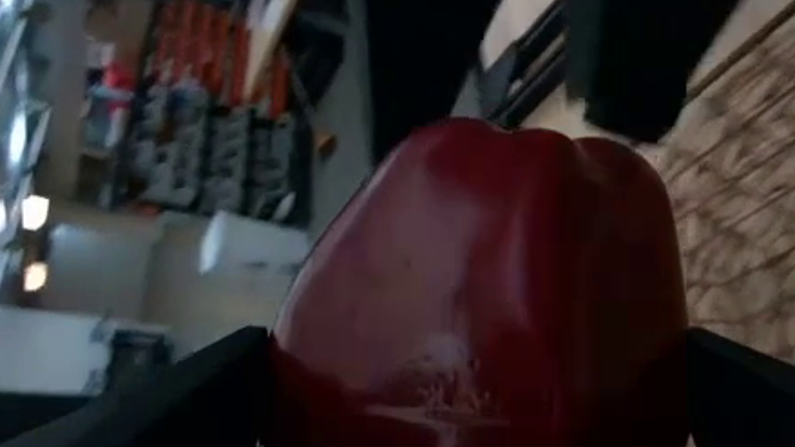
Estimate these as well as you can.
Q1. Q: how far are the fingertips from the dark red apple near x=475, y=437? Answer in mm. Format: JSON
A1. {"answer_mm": 29}

